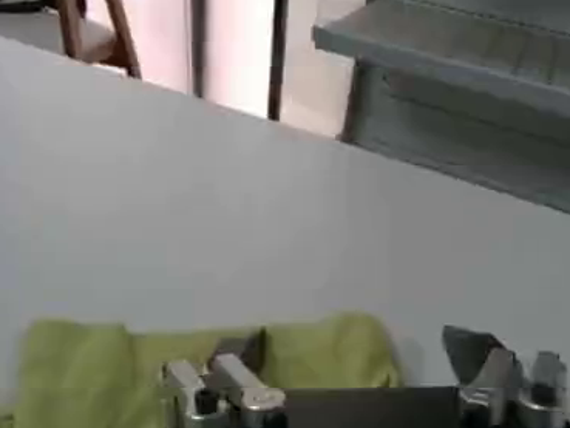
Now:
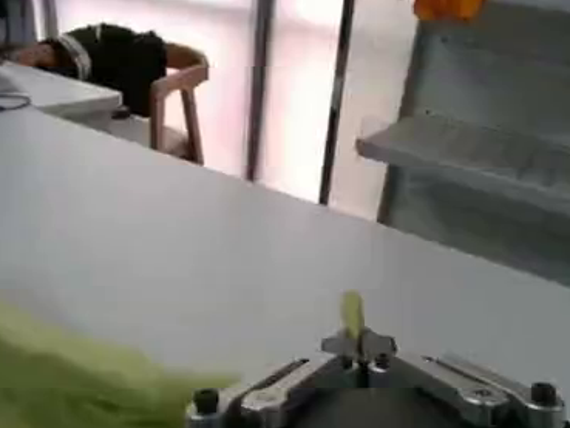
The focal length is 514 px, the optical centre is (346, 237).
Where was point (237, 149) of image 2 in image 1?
[178, 51]
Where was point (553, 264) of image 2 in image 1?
[545, 176]
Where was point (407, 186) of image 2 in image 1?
[378, 86]
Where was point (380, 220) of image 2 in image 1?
[347, 129]
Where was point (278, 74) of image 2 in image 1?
out of view
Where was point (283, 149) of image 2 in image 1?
[232, 47]
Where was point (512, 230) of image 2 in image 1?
[499, 138]
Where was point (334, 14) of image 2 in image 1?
out of view
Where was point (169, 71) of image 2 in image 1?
out of view
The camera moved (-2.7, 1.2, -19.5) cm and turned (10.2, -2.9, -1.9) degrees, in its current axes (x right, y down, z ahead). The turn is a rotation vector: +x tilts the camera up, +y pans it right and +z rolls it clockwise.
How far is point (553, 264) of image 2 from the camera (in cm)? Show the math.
In image 1: (545, 176)
Lens distortion: small
With the camera's turn undone = (545, 176) rotated by (-10.2, 2.9, 1.9) degrees = (575, 275)
Disparity in x = 575 − 553 = 22 px
Pixels from centre = 575 − 346 = 229 px
Depth = (focal length × move right − pixels from centre × move ahead) ÷ disparity = (514 × (-2.7) − 229 × (-19.5)) ÷ 22 = (-1387.8 − (-4465.5)) ÷ 22 = 3077.7 ÷ 22 = 139.9 cm
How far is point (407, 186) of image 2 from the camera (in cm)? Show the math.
In image 1: (378, 86)
Lens distortion: small
With the camera's turn undone = (378, 86) rotated by (-10.2, 2.9, 1.9) degrees = (406, 182)
Disparity in y = 182 − 186 = -4 px, too small to triangulate
Depth ≈ 151.4 cm
